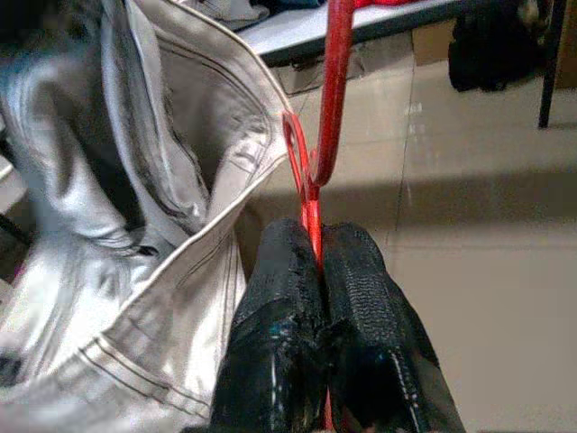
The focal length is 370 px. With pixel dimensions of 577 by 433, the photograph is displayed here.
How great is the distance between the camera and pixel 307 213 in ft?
0.303

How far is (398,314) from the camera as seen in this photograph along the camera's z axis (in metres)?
0.061

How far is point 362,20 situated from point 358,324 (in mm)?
440

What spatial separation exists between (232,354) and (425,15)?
17.16 inches

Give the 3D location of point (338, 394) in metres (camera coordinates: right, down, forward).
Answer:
(0.009, 0.031, 0.062)

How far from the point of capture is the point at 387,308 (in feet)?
0.201

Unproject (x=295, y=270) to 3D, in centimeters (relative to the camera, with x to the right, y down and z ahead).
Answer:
(0.1, 1.0, 6.8)

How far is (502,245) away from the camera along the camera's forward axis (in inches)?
36.52

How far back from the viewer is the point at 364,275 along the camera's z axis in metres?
0.068

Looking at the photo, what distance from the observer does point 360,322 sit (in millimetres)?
60

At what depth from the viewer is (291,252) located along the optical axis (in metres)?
0.073

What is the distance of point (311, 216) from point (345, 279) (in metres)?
0.025

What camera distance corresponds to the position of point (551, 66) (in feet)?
3.167

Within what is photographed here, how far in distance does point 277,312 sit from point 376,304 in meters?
0.017

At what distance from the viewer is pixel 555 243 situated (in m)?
0.896

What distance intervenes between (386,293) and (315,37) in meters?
0.434

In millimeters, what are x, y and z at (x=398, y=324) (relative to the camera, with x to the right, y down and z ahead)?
(18, 18, 59)
